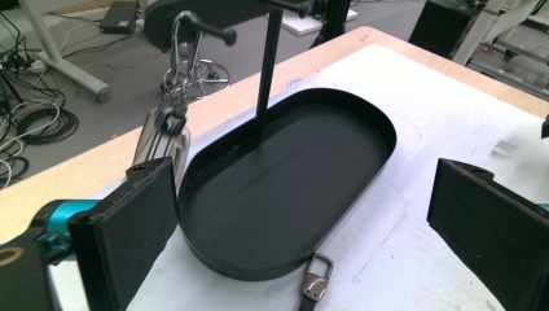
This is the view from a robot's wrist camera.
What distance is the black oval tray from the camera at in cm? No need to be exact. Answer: roughly 31cm
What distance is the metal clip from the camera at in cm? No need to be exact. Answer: roughly 24cm
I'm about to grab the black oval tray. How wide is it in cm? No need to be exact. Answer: roughly 15cm
